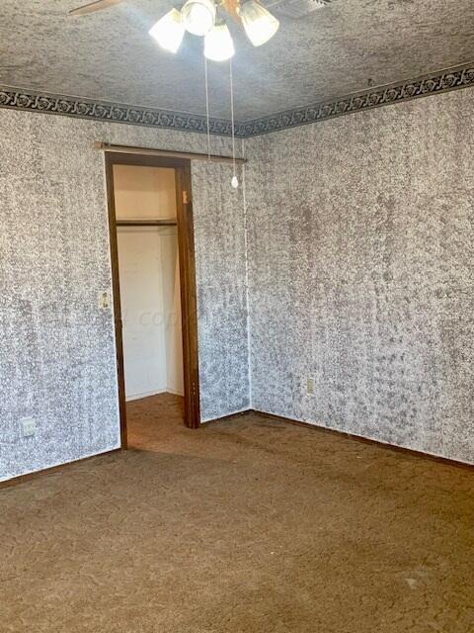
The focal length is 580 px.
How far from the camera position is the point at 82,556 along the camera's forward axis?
2.77 m

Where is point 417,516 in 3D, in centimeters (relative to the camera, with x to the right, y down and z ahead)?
(95, 106, 304)

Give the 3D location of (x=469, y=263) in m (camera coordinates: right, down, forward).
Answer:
(1.41, -0.32, 3.50)

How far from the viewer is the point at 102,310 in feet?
13.3

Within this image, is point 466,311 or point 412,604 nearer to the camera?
point 412,604

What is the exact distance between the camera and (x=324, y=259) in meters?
4.34

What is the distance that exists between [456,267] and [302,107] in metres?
1.67

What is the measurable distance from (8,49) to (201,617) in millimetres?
2755

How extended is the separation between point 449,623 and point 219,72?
2.93 metres

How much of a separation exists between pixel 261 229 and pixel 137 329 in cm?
170

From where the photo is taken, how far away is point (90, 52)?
116 inches

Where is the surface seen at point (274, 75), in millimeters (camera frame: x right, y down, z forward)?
(220, -1426, 3416)

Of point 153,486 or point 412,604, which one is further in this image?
point 153,486

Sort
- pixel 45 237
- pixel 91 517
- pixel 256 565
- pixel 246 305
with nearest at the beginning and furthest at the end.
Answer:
pixel 256 565 < pixel 91 517 < pixel 45 237 < pixel 246 305

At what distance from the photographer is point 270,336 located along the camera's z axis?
191 inches

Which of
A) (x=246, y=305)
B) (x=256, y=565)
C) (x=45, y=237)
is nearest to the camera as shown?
(x=256, y=565)

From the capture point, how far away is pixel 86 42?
2789 mm

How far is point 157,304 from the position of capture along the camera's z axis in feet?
19.2

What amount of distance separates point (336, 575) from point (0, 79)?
319 centimetres

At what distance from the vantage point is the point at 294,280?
4.58m

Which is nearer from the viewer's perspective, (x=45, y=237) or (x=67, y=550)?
(x=67, y=550)

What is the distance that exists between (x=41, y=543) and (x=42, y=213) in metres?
2.00

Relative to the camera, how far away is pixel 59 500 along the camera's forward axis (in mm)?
3410
